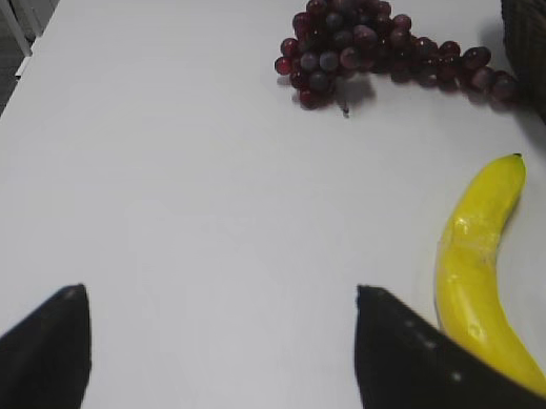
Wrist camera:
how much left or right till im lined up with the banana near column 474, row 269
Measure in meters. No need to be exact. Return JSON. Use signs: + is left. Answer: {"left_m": -0.16}
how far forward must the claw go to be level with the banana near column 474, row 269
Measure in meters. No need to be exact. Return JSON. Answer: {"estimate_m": 0.18}
